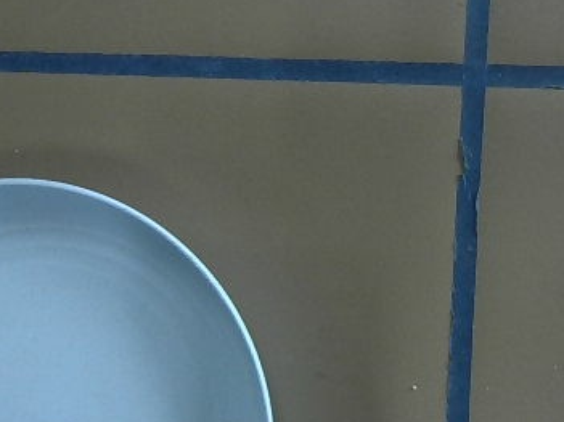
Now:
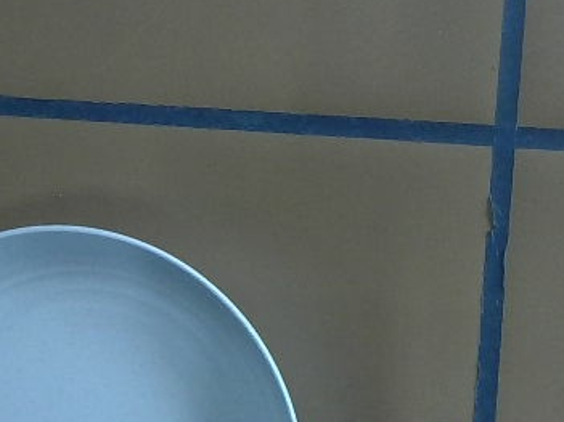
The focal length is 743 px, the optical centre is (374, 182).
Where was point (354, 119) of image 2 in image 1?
[317, 62]
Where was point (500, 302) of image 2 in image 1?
[473, 247]
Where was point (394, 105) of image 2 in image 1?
[359, 46]
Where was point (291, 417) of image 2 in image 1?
[258, 372]
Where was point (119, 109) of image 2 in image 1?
[74, 60]
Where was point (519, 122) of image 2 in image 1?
[489, 60]
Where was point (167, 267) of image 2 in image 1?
[127, 219]
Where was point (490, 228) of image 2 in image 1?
[462, 171]
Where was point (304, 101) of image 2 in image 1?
[265, 45]
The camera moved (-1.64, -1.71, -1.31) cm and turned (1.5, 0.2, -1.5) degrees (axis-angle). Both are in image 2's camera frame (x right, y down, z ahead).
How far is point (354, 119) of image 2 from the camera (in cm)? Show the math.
In image 1: (317, 62)
Lens distortion: small
Corrected for the turn = (317, 62) rotated by (-1.5, -0.2, 1.5) degrees = (318, 80)
Parallax in y = 80 - 119 = -39 px
Pixels from centre = 80 - 182 = -102 px
Depth = (focal length * move down - pixels from centre * move ahead) / parallax = (743 * (-1.71) - (-102) * (-1.31)) / (-39) = (-1270.53 - 133.62) / (-39) = -1404.15 / (-39) = 36.0 cm
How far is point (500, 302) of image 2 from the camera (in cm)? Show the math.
In image 1: (473, 247)
Lens distortion: small
Corrected for the turn = (473, 247) rotated by (-1.5, -0.2, 1.5) degrees = (469, 269)
Parallax in y = 269 - 302 = -33 px
Pixels from centre = 269 - 182 = 87 px
Depth = (focal length * move down - pixels from centre * move ahead) / parallax = (743 * (-1.71) - 87 * (-1.31)) / (-33) = (-1270.53 - (-113.97)) / (-33) = -1156.56 / (-33) = 35.0 cm
